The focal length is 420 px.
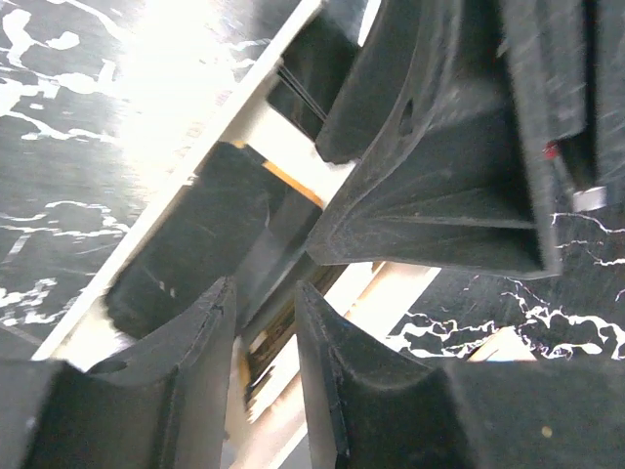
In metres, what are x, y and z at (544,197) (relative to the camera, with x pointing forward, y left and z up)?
(0.103, -0.053, 0.008)

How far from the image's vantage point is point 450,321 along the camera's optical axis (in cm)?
26.5

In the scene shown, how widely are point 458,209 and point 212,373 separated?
79 mm

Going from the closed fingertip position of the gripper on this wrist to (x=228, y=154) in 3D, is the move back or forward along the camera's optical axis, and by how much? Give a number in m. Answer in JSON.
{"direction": "forward", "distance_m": 0.028}

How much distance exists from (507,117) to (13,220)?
0.706 feet

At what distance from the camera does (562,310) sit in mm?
284

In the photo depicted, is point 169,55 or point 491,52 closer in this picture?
point 491,52

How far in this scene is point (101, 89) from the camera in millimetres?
195

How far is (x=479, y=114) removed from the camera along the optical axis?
0.093m

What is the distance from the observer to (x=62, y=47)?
0.615 ft

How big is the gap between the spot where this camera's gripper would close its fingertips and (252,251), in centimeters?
4.0

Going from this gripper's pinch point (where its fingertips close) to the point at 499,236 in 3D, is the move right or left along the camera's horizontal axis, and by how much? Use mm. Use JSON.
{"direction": "right", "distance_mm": 74}

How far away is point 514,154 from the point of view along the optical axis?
113 mm

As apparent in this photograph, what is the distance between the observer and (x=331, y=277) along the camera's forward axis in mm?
193

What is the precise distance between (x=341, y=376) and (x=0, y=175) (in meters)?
0.204

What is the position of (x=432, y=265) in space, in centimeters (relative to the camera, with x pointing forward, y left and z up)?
(14.4, -3.9, -1.0)

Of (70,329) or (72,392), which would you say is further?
(70,329)

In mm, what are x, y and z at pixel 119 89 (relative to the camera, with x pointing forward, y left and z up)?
(197, 94, 71)

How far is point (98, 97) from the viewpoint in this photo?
0.195 meters

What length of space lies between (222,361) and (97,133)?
5.74 inches

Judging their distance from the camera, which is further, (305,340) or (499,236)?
(499,236)

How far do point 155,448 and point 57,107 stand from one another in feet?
0.632

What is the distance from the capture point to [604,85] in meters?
0.095

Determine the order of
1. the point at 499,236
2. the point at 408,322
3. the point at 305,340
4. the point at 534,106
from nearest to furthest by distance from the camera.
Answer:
the point at 534,106, the point at 305,340, the point at 499,236, the point at 408,322

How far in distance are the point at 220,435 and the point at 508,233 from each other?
102 mm

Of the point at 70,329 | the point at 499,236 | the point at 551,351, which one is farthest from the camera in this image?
the point at 551,351

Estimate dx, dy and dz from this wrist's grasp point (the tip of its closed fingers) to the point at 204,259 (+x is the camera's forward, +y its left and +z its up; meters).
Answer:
(0.033, 0.029, 0.008)
